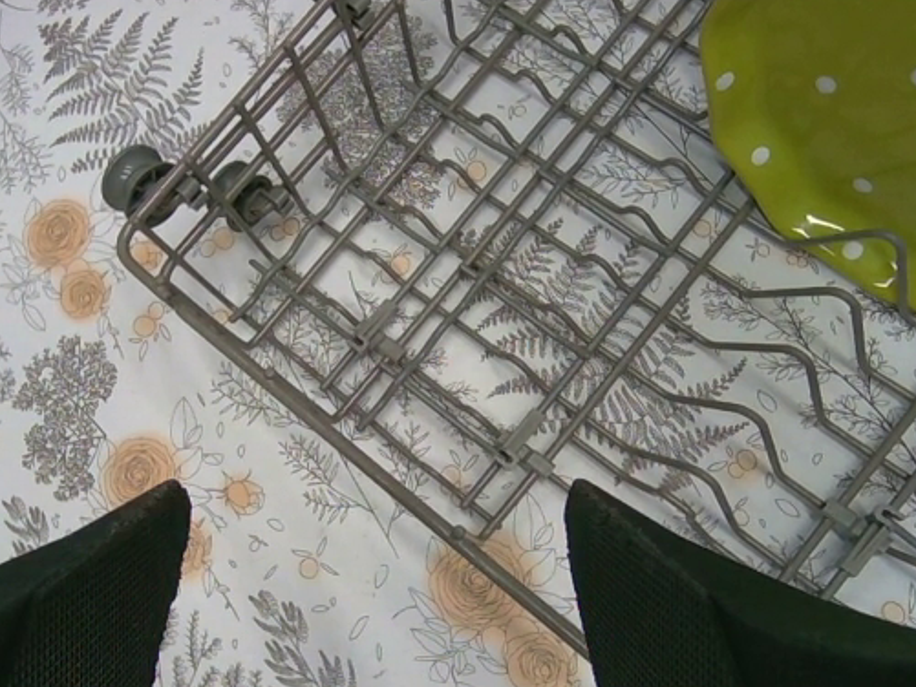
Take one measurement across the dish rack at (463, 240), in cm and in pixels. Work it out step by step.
Actual size ≈ 29.5 cm
Edges: (169, 306), (905, 306)
Size in the image = 905 - 169 = 736 px
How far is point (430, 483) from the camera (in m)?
0.324
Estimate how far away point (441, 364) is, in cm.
33.4
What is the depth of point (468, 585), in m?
0.313
